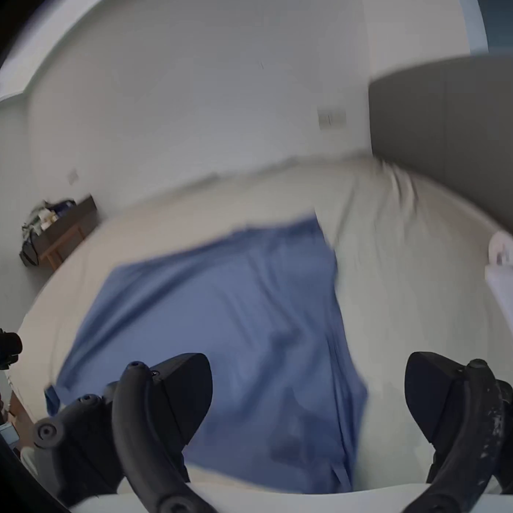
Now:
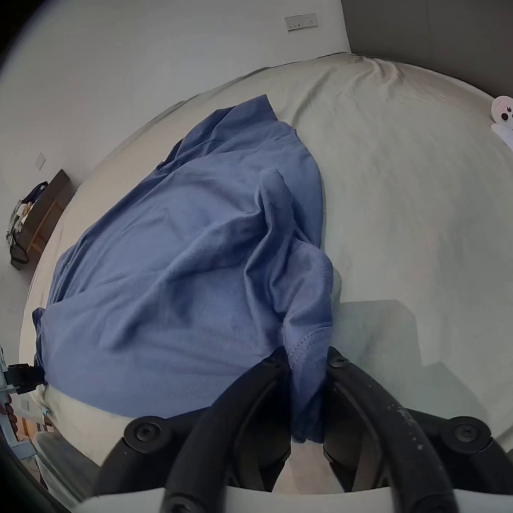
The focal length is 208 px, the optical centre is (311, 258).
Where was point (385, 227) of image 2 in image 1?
[384, 384]
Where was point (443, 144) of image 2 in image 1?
[438, 305]
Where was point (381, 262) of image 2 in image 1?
[378, 407]
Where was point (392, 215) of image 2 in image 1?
[389, 375]
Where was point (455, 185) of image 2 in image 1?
[437, 348]
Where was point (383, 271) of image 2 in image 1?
[378, 412]
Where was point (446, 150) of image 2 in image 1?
[439, 311]
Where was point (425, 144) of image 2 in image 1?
[424, 306]
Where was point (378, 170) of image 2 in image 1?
[386, 335]
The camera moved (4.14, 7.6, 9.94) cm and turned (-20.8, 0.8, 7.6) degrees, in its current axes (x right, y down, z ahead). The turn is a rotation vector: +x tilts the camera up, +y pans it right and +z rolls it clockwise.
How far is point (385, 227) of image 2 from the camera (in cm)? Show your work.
In image 1: (384, 384)
Lens distortion: too large to triangulate
Depth ~ 14.8 cm
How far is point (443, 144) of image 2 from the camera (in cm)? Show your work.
In image 1: (438, 305)
Lens distortion: too large to triangulate
Depth ~ 19.0 cm
